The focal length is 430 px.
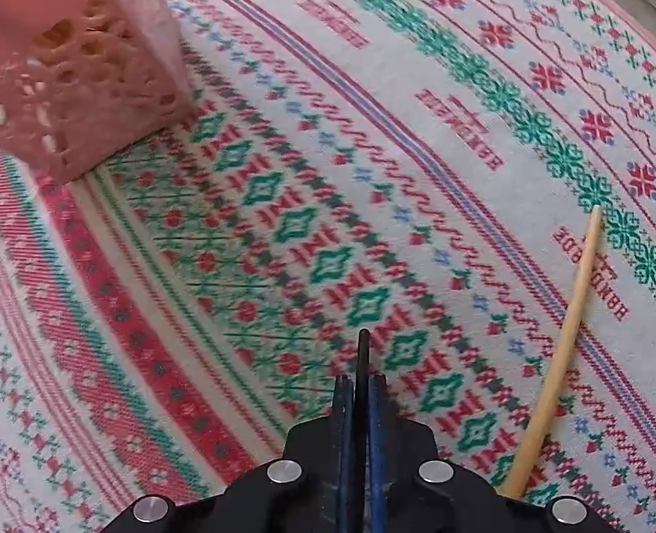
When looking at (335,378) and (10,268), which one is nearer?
(335,378)

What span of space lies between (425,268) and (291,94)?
0.082 meters

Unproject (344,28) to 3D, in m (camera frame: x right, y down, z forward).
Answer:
(0.005, -0.099, 0.158)

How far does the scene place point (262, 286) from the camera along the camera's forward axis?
0.455 ft

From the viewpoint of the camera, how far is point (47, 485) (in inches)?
5.13

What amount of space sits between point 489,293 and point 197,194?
0.349 ft

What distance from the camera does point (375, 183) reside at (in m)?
0.142

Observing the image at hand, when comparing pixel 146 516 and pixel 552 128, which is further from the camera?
pixel 552 128

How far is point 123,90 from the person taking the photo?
124mm

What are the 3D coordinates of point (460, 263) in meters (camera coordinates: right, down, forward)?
(0.043, -0.001, 0.134)

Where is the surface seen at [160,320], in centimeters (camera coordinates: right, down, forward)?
(-5.8, 1.8, 14.0)

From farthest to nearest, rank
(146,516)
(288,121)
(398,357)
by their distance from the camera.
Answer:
(288,121), (398,357), (146,516)

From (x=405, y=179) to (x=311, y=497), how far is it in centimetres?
10.4

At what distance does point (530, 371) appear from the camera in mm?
125

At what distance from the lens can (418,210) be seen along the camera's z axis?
5.46 inches

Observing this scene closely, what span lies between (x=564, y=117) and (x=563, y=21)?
0.193ft

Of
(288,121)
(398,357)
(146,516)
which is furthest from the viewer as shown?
(288,121)

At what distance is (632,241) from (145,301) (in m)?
0.180

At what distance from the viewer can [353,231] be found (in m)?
0.139

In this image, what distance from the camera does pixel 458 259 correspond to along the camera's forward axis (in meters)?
0.134

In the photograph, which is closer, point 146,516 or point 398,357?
point 146,516

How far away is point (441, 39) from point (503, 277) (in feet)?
0.329

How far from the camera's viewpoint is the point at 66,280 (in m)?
0.147
